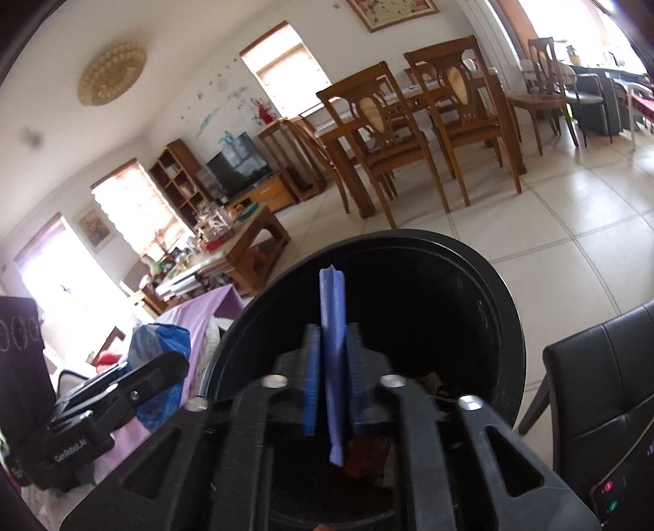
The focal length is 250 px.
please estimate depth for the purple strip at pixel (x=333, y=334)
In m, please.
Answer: 0.11 m.
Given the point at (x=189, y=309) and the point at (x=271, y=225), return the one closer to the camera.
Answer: The point at (x=189, y=309) is the nearer one.
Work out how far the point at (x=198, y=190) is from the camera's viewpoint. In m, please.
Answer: 3.67 m, roughly.
